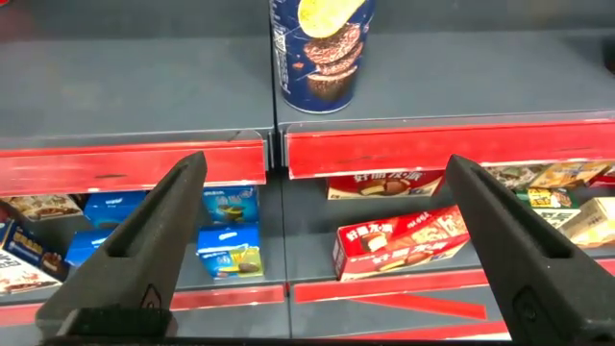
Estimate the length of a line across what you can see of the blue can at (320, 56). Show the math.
Physical size ≈ 6.7 cm
Opposite edges: (275, 56), (361, 56)
Apparent size = 361 − 275 = 86 px
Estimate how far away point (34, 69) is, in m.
0.291
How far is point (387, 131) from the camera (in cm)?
26.4
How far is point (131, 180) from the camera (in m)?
0.261
